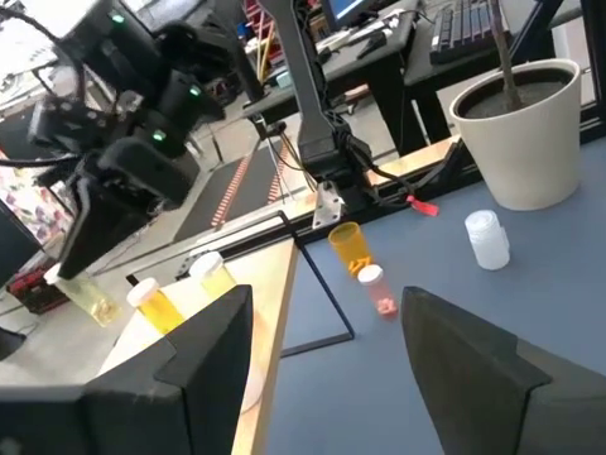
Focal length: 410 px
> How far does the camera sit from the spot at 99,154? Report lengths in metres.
Depth: 0.319 metres.
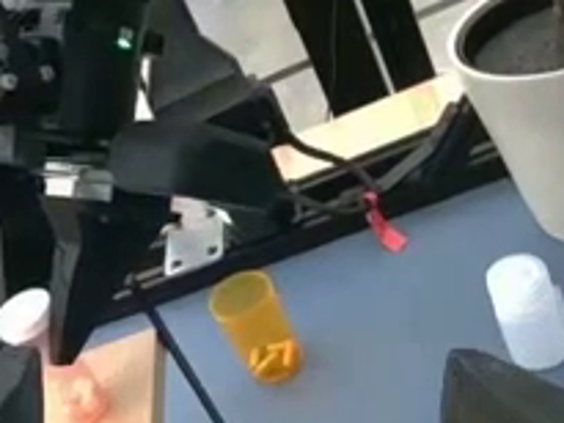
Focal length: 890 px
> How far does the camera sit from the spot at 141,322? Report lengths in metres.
Depth: 0.694 metres.
